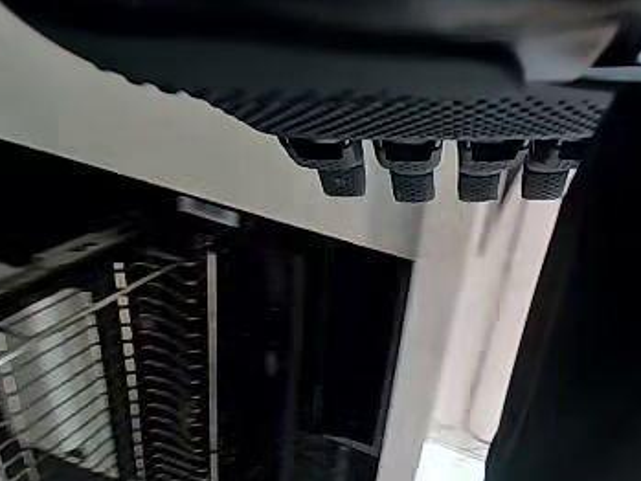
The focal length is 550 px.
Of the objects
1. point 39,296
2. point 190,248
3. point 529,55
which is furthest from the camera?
point 190,248

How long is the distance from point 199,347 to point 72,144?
0.225m

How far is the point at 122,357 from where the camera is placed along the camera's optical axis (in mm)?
663

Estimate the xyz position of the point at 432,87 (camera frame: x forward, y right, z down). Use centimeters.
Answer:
(6.3, 1.3, -1.7)

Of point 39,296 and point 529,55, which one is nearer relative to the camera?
point 529,55

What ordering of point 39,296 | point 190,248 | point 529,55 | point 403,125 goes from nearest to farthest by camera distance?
point 529,55, point 403,125, point 39,296, point 190,248

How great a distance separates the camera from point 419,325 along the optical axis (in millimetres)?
429

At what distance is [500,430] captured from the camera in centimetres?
6.9

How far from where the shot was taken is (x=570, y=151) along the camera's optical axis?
10.3cm

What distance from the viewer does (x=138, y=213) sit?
570 millimetres

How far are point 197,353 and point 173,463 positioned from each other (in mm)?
190

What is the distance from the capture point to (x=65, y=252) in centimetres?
50.9

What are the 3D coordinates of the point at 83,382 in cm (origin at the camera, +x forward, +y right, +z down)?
(70.6, -27.0, 16.9)

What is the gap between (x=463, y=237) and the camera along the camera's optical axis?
0.383 meters

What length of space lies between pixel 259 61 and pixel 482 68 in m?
0.024

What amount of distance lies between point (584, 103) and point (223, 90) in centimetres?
4.5

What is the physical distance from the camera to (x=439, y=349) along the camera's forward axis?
0.428 meters

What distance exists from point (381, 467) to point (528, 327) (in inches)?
19.13

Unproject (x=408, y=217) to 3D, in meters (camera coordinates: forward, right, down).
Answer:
(0.438, 0.070, -0.019)

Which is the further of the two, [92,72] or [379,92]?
[92,72]

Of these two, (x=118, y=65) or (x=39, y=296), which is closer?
(x=118, y=65)

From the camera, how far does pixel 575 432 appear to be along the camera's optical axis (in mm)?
57

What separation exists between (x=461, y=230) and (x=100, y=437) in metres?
0.574
